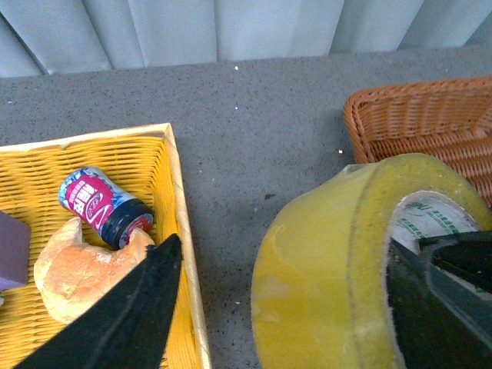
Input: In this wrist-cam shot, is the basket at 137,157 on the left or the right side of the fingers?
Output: left
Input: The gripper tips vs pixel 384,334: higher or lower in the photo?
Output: higher
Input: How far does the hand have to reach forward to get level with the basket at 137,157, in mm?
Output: 201 millimeters
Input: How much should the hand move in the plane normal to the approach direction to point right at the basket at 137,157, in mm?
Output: left 118 millimeters, then down 58 millimeters
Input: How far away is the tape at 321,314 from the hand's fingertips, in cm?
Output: 2.7 centimeters
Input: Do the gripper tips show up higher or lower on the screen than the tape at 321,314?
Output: higher
